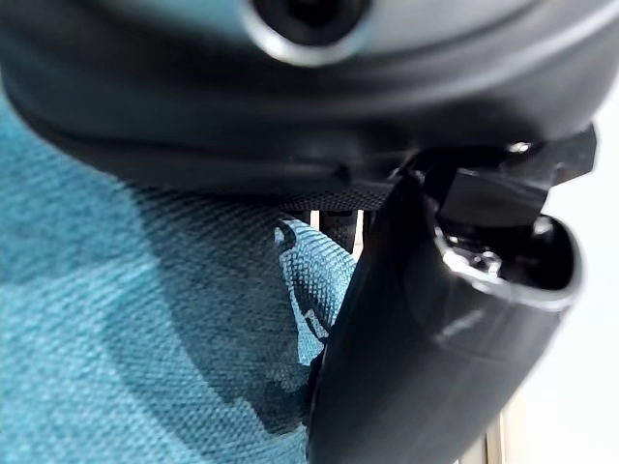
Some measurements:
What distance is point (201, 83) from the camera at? Approximately 4.7 cm.
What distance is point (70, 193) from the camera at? Approximately 5.4 cm.
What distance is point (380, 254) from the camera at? Approximately 6.5 cm.
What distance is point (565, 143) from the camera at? Approximately 6.1 cm.
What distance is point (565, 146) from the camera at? Approximately 6.1 cm.
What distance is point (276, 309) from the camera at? Approximately 7.9 cm.
